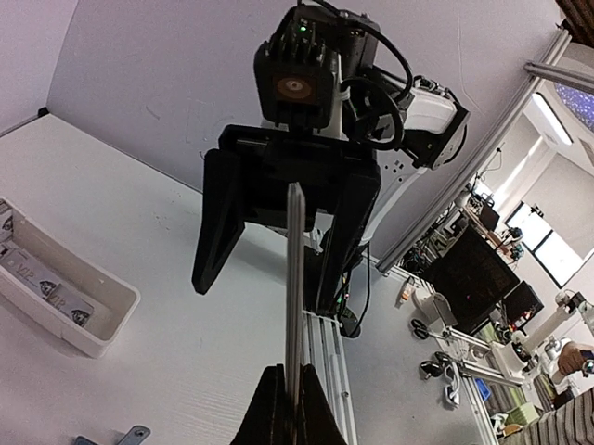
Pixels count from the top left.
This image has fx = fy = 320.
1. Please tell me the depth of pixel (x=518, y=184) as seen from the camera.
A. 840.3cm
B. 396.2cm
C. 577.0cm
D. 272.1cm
B
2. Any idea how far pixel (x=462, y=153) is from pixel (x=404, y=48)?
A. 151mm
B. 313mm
B
